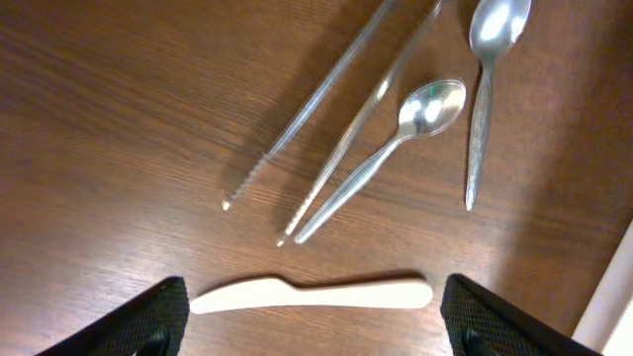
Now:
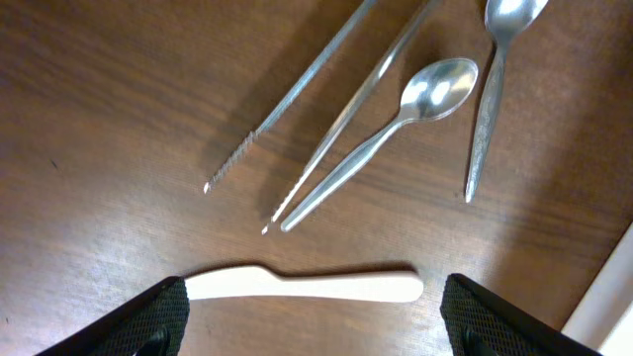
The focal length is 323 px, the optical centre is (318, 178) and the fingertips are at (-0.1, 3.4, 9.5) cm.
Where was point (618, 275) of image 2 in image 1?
[620, 275]
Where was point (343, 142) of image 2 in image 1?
[349, 160]
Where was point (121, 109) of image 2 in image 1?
[149, 139]
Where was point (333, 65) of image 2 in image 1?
[335, 90]
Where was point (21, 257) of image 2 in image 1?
[59, 276]
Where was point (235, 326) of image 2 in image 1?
[255, 338]
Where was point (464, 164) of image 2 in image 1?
[462, 174]
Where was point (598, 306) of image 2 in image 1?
[604, 306]
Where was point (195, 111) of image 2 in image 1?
[214, 137]
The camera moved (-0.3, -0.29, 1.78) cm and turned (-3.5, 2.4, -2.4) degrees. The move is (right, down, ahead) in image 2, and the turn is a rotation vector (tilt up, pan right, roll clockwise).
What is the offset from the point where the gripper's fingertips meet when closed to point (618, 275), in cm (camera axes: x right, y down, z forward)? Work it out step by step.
Match in image 1: (620, 275)
Lens distortion: small
Without the rotation = (620, 275) rotated by (3.5, -2.4, 2.4) degrees = (587, 262)
Disparity in x = 587 − 618 = -31 px
Pixels from centre = 587 − 318 = 269 px
Depth = (focal length × move right − pixels from centre × move ahead) / disparity = (323 × (-0.3) − 269 × 1.78) / (-31) = (-96.9 − 478.82) / (-31) = -575.72 / (-31) = 18.6 cm
Right of the camera ≈ 17.6 cm
Down from the camera ≈ 5.6 cm
Offset = (right, down, depth) − fingertips = (17.6, 5.6, 18.6) − (-0.1, 3.4, 9.5) = (17.7, 2.2, 9.1) cm
If I closed now, would that point be between the fingertips? no
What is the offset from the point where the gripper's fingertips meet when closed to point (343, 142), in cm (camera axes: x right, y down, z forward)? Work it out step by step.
Match in image 1: (349, 160)
Lens distortion: small
Without the rotation = (349, 160) rotated by (3.5, -2.4, 2.4) degrees = (337, 141)
Disparity in x = 337 − 343 = -6 px, too small to triangulate
Depth ≈ 19.1 cm
Right of the camera = (x − centre x) × depth / focal length = (343 − 318) × 19.1 / 323 = 1.5 cm
Down from the camera = (y − centre y) × depth / focal length = (142 − 178) × 19.1 / 323 = -2.1 cm
Offset = (right, down, depth) − fingertips = (1.5, -2.1, 19.1) − (-0.1, 3.4, 9.5) = (1.6, -5.5, 9.6) cm
If I closed now, would that point be between the fingertips? no
